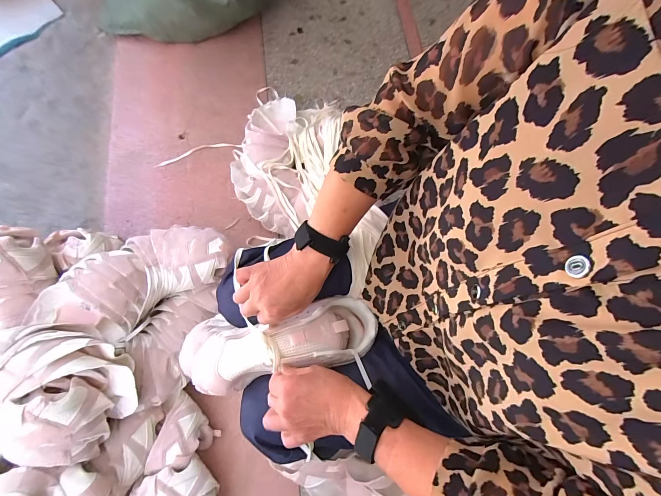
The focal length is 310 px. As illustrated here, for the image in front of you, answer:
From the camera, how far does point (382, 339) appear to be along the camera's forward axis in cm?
45.0

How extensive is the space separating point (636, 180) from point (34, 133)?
1415mm

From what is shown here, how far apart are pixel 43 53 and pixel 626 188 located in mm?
1644

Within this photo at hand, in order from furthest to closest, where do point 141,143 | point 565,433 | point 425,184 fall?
point 141,143, point 425,184, point 565,433

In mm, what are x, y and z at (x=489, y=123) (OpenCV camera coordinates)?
(112, -87, 217)

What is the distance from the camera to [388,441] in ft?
0.928

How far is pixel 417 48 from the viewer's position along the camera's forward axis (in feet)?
3.908

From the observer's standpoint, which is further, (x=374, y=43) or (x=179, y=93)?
(x=374, y=43)

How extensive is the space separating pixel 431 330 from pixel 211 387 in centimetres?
29.8

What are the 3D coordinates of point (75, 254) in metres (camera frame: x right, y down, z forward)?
(-0.576, 0.014, 0.698)

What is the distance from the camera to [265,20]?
1.150 meters

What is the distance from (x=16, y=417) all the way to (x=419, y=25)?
1.645 meters

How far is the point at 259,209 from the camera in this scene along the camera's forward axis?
2.767ft

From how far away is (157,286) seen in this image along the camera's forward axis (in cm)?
69.6

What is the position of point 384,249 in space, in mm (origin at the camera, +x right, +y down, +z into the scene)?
(68, 1, 388)

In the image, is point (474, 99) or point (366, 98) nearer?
point (474, 99)

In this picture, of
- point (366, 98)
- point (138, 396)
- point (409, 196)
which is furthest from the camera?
point (366, 98)

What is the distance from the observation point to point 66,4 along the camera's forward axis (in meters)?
1.141

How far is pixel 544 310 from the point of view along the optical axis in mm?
186

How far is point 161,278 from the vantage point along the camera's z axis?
698mm

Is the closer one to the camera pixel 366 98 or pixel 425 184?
pixel 425 184

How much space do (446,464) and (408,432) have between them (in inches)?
1.54

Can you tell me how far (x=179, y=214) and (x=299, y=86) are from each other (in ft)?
1.997
